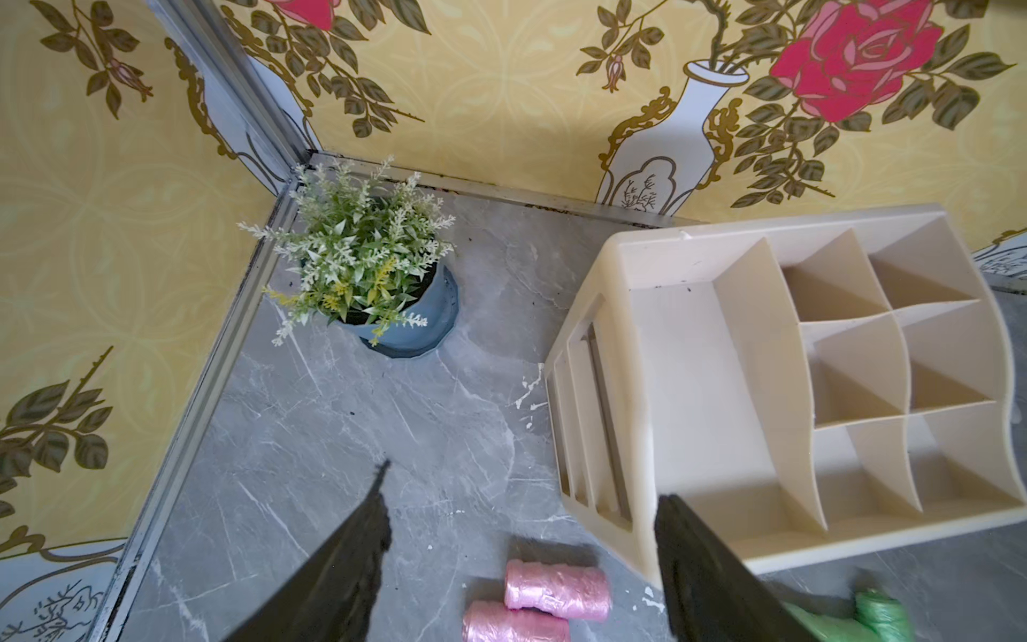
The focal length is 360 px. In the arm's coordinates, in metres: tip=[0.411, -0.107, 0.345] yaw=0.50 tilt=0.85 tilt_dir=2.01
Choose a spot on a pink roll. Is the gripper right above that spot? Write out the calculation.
Pink roll: pixel (568, 591)
Where the gripper would land: (494, 477)
Gap right in the picture ≈ 0.073 m
Gap up in the picture ≈ -0.094 m
Picture right, in the arm's axes = (cos(yaw), sin(yaw)) = (cos(0.50), sin(0.50)) = (0.878, 0.479)
Picture up, in the arm's axes = (-sin(yaw), cos(yaw)) = (-0.479, 0.878)
Move = gap right * picture right + gap up * picture up = 0.073 * (0.878, 0.479) + (-0.094) * (-0.479, 0.878) = (0.109, -0.048) m
Target = tip + move = (0.411, -0.107) + (0.109, -0.048) = (0.520, -0.155) m
Distance to move = sqrt(0.109^2 + (-0.048)^2) = 0.119 m
Lined up (within 0.02 m)? 0.119 >= 0.02, so no
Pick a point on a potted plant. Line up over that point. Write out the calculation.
Potted plant: pixel (369, 248)
Where the gripper would land: (494, 477)
Gap right in the picture ≈ -0.106 m
Gap up in the picture ≈ 0.162 m
Picture right, in the arm's axes = (cos(yaw), sin(yaw)) = (cos(0.50), sin(0.50)) = (0.878, 0.479)
Picture up, in the arm's axes = (-sin(yaw), cos(yaw)) = (-0.479, 0.878)
Move = gap right * picture right + gap up * picture up = -0.106 * (0.878, 0.479) + 0.162 * (-0.479, 0.878) = (-0.171, 0.091) m
Target = tip + move = (0.411, -0.107) + (-0.171, 0.091) = (0.240, -0.016) m
Distance to move = sqrt((-0.171)^2 + 0.091^2) = 0.194 m
Lined up before the move (within 0.02 m)? 0.194 >= 0.02, so no
